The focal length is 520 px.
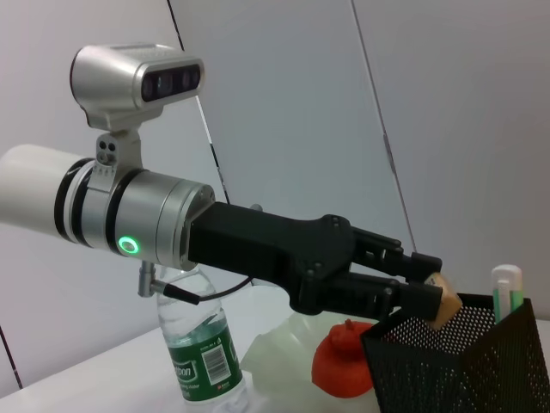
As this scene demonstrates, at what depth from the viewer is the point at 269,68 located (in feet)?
2.463

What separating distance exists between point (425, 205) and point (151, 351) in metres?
0.440

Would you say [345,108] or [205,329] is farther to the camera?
[345,108]

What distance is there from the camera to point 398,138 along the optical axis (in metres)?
0.600

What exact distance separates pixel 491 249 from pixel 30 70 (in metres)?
0.700

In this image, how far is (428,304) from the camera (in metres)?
0.300

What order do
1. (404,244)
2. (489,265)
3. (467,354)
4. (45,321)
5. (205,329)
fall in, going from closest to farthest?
(467,354), (205,329), (489,265), (404,244), (45,321)

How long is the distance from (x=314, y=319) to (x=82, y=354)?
453 mm

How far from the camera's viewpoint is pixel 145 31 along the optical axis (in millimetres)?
896

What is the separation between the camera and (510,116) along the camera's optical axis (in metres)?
0.488

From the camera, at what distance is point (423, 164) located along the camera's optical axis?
583 millimetres

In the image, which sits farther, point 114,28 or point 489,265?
point 114,28

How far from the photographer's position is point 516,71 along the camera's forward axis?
0.471 meters

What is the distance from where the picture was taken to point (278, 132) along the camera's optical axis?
778 mm

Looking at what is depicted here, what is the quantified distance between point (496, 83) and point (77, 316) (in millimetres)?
682

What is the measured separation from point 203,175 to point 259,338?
481mm

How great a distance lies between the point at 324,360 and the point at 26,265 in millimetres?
551

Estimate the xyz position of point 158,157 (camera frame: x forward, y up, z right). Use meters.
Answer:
(0.899, 0.087, -0.210)

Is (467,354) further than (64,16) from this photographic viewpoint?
No

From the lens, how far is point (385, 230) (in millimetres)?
661

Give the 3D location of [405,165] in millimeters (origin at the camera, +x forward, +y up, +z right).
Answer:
(604, 49, 144)

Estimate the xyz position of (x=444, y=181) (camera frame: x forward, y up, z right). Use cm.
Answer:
(56.7, 2.9, 17.8)

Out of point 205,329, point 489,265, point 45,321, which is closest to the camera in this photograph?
point 205,329
